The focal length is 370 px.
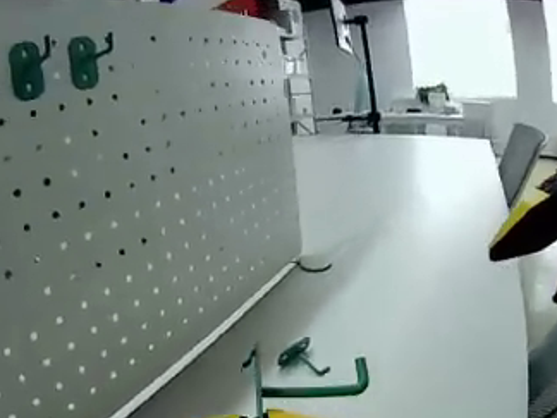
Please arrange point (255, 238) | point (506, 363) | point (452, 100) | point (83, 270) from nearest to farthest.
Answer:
point (83, 270), point (506, 363), point (255, 238), point (452, 100)

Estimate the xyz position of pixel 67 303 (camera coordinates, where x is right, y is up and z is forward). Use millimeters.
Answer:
(-163, -71, 242)

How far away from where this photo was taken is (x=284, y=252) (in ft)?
1.783

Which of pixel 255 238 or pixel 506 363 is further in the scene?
pixel 255 238

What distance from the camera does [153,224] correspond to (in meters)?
0.321

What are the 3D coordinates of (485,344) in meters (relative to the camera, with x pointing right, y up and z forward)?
(0.234, -0.143, 0.337)

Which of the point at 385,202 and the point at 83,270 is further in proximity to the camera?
the point at 385,202

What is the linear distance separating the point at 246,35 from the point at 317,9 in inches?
229.06

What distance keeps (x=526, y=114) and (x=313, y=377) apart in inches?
229.75

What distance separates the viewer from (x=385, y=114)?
11.535 ft

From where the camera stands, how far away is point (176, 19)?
319 mm

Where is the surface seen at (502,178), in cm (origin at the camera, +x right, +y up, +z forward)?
(69.8, 11.0, 97.6)

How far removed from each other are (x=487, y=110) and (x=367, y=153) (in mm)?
2833

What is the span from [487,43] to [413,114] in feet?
8.699

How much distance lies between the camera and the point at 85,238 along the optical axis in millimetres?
257

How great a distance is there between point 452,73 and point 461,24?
0.821 meters

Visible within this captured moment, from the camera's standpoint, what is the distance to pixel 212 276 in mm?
400

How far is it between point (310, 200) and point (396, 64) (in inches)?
202.78

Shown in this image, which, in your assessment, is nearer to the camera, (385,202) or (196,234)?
(196,234)

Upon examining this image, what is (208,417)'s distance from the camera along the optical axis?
0.951 ft

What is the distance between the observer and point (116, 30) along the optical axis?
26.1 centimetres

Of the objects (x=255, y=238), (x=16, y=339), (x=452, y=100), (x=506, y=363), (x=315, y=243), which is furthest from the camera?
(x=452, y=100)

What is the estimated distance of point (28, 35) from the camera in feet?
0.636
